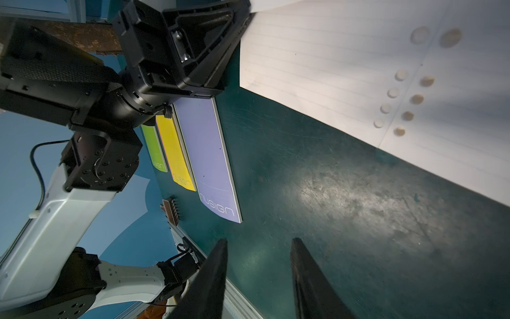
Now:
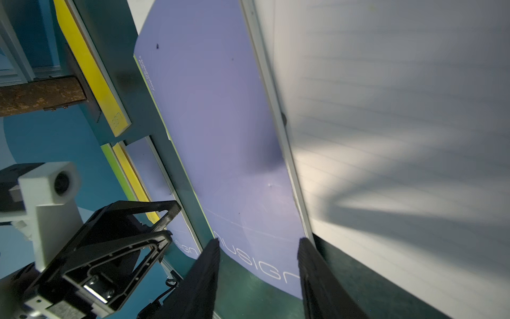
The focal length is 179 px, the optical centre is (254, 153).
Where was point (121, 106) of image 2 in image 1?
hidden
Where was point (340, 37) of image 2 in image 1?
out of view
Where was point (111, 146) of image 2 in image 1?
hidden
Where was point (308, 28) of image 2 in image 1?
out of view
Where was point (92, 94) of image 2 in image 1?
hidden
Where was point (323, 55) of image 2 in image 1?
out of view
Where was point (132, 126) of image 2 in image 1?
hidden
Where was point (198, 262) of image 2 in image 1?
on the gripper
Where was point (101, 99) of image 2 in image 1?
hidden
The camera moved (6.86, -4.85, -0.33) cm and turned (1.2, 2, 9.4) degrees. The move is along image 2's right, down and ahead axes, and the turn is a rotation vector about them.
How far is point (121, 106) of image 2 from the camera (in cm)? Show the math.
In image 1: hidden, so can't triangulate
Depth by eye ≈ 27.7 cm
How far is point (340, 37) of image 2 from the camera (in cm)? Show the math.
In image 1: out of view, so can't triangulate
Depth by eye ≈ 6.6 cm
